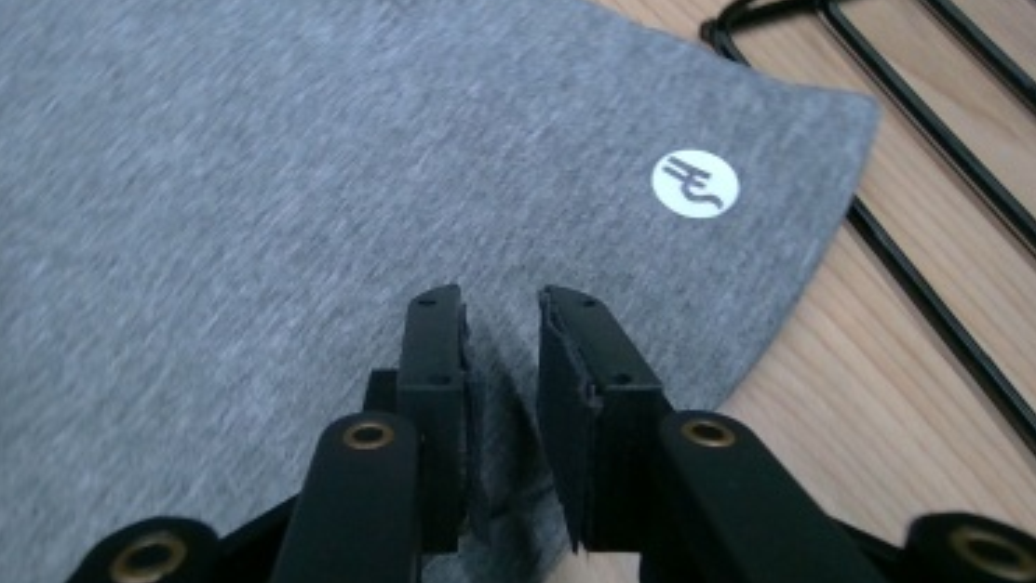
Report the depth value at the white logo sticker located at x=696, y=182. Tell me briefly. That's 135 mm.
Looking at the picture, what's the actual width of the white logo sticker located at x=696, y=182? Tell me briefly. That'd be about 19 mm.
